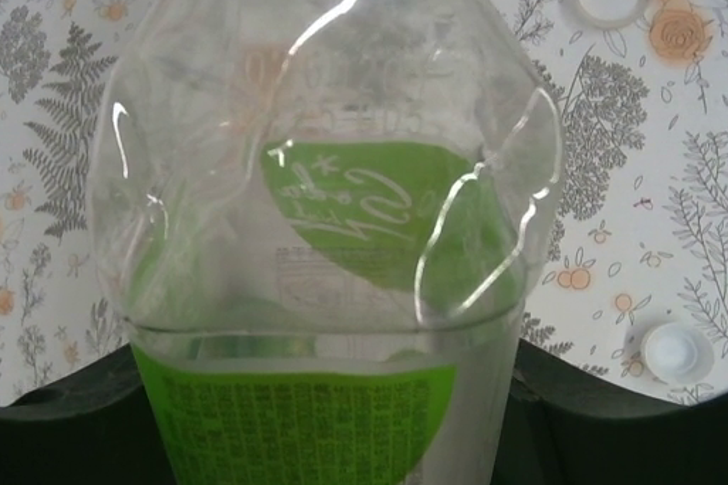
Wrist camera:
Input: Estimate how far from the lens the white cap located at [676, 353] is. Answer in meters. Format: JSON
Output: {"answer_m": 0.28}
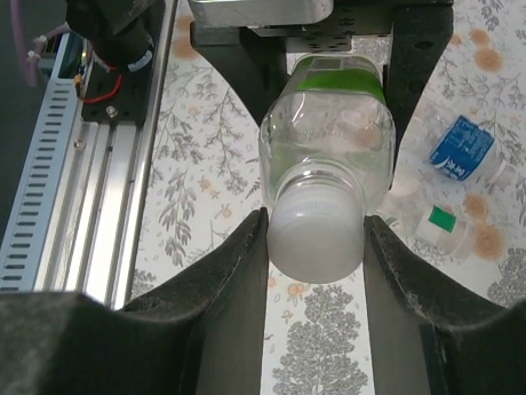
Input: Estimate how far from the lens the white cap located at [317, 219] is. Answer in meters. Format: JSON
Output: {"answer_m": 0.13}
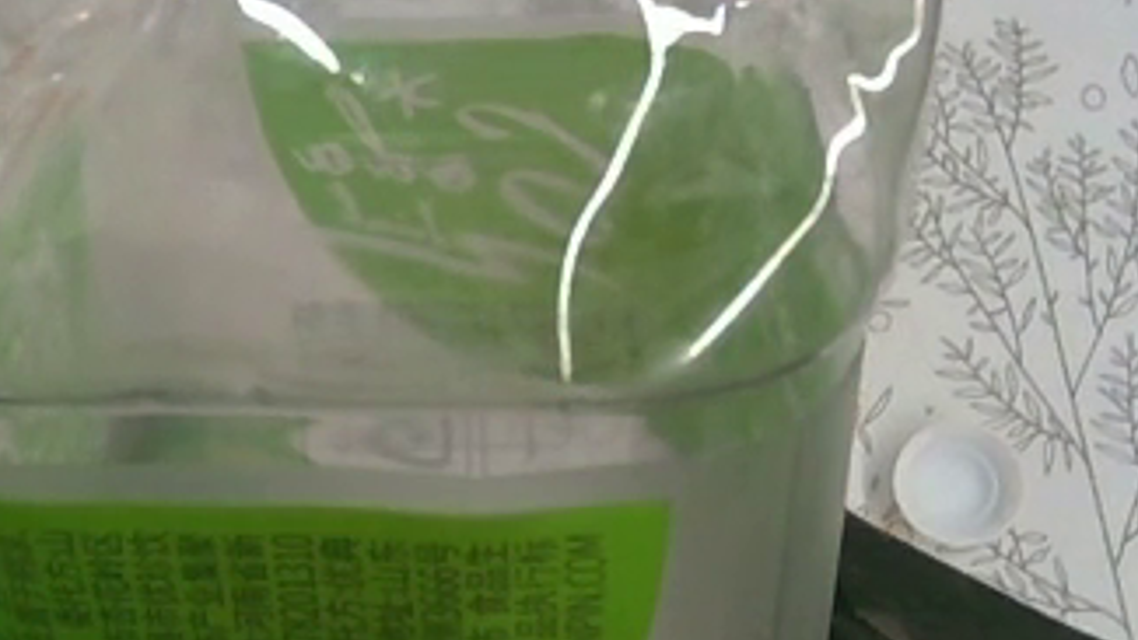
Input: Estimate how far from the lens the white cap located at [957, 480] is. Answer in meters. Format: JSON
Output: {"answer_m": 0.35}
